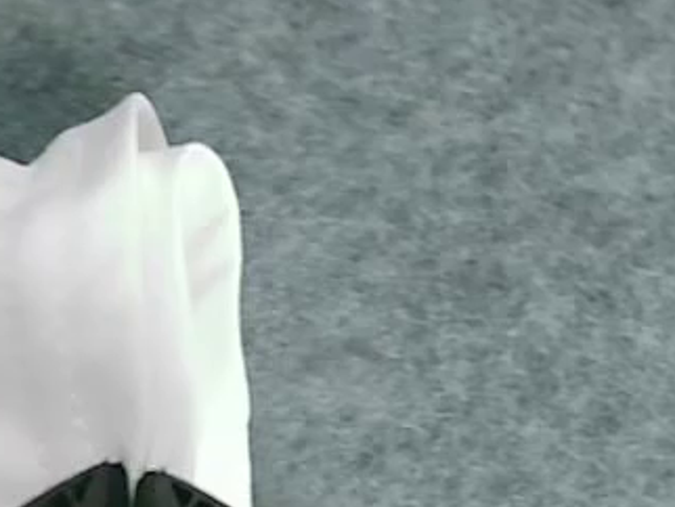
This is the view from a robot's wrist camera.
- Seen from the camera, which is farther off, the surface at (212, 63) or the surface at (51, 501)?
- The surface at (212, 63)
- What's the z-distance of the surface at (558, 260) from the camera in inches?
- 7.1 inches
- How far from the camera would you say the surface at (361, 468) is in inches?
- 6.8 inches
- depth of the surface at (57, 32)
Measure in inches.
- 7.0 inches
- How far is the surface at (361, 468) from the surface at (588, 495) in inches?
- 1.6 inches
